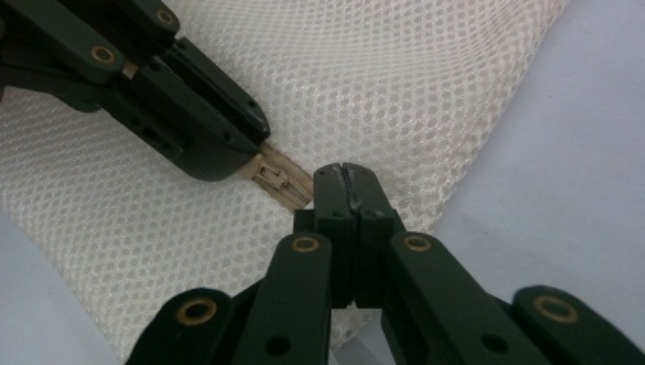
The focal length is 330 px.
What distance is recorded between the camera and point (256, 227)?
3.86 inches

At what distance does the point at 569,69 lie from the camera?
122 mm

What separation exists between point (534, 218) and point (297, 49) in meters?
0.097

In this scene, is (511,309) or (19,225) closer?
(511,309)

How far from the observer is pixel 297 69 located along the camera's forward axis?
11.0 centimetres

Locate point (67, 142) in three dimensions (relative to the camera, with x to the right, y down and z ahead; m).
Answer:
(-0.096, -0.015, 0.123)

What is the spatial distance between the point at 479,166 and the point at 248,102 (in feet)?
0.264

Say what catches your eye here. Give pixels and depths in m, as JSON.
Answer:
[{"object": "zipper tape", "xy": [282, 181], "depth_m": 0.102}]

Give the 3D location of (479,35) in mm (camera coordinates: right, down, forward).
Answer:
(53, -49, 110)

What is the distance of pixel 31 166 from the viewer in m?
0.122

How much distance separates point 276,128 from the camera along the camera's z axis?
0.353 ft

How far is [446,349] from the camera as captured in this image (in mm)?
46

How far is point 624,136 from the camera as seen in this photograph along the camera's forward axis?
110 mm

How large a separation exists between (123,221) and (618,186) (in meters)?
0.158

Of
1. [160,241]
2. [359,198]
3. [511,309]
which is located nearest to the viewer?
[511,309]

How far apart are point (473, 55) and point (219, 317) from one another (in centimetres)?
10.5

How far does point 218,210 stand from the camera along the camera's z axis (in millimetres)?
102

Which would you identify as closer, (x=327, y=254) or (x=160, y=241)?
(x=327, y=254)
